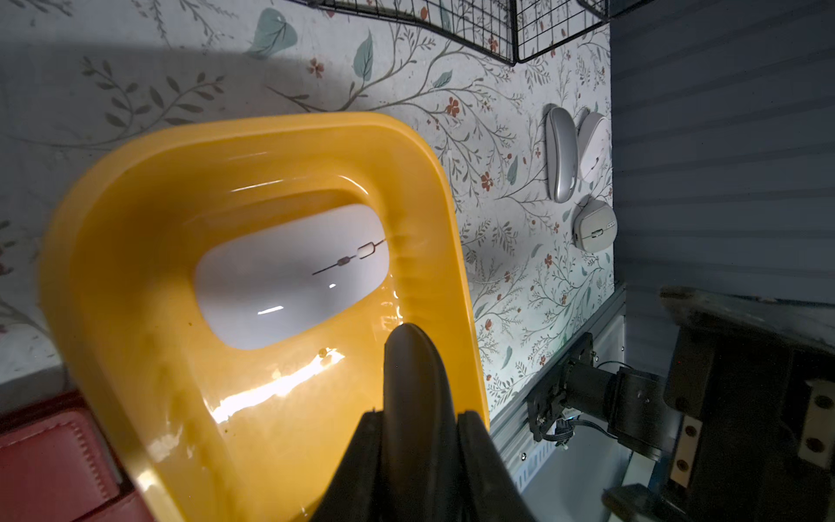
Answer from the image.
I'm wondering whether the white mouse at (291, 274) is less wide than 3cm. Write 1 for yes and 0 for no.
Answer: 0
